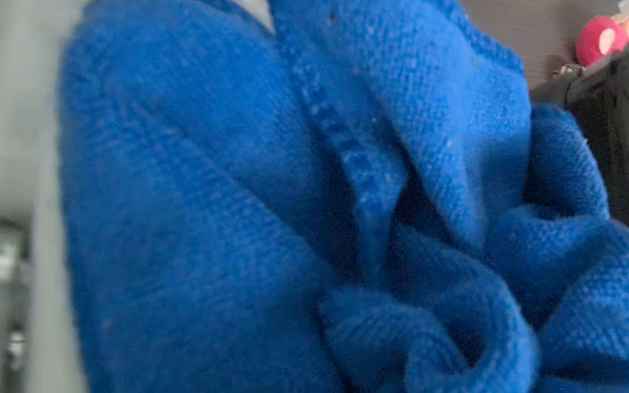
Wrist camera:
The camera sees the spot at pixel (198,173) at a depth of 7.9 centimeters.
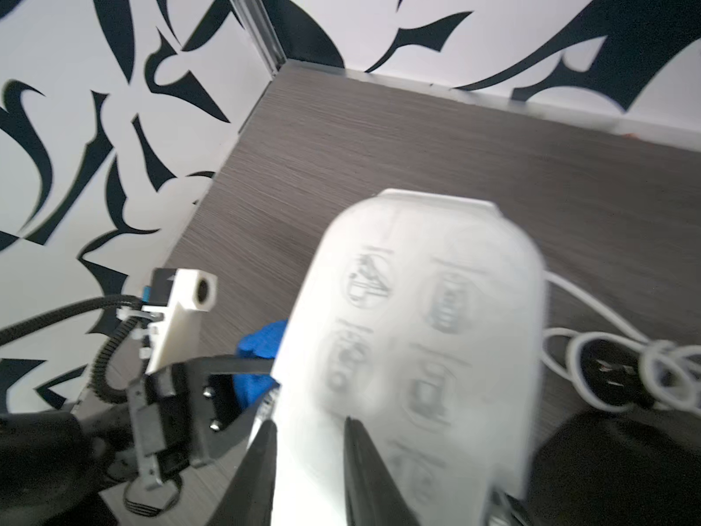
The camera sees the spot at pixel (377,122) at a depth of 45.2 centimeters.
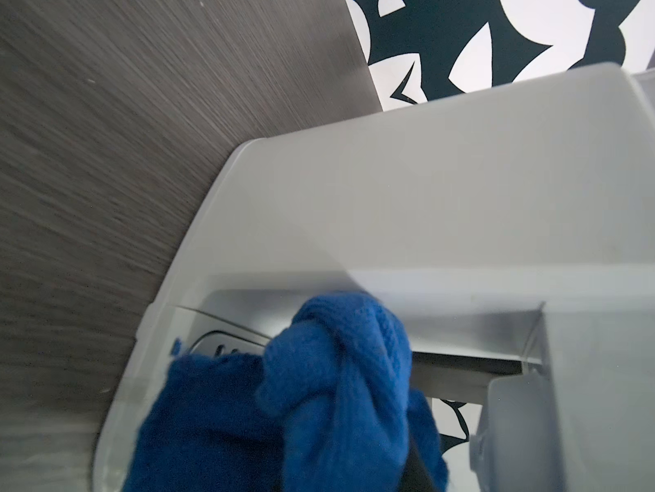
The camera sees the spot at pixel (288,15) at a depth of 22.9 centimeters.
